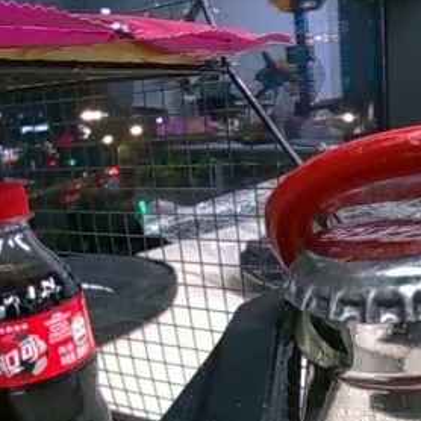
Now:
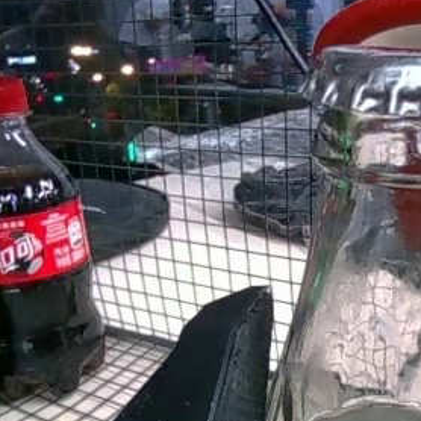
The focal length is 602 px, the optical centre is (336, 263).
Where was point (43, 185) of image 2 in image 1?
[45, 285]
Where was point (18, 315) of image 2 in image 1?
[25, 416]
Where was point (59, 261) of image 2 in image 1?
[64, 359]
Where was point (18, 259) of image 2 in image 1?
[23, 361]
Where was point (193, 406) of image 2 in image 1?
on the gripper
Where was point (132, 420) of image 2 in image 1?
on the gripper
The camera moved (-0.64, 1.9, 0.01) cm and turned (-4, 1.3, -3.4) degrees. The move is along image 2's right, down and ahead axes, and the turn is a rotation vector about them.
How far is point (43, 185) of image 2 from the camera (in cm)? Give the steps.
In image 1: (45, 285)
Lens distortion: small
With the camera's turn undone = (45, 285) rotated by (4, -1.3, 3.4) degrees = (28, 225)
Disparity in y = 225 - 185 = 40 px
Pixels from centre = 225 - 263 = -38 px
Depth = (focal length × move down - pixels from centre × move ahead) / disparity = (602 × 1.9 - (-38) × 0.01) / 40 = (1143.8 - (-0.38)) / 40 = 1144.18 / 40 = 28.6 cm
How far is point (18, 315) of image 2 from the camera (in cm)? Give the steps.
In image 1: (25, 416)
Lens distortion: small
With the camera's turn undone = (25, 416) rotated by (4, -1.3, 3.4) degrees = (5, 355)
Disparity in y = 355 - 315 = 40 px
Pixels from centre = 355 - 263 = 92 px
Depth = (focal length × move down - pixels from centre × move ahead) / disparity = (602 × 1.9 - 92 × 0.01) / 40 = (1143.8 - 0.92) / 40 = 1142.88 / 40 = 28.6 cm
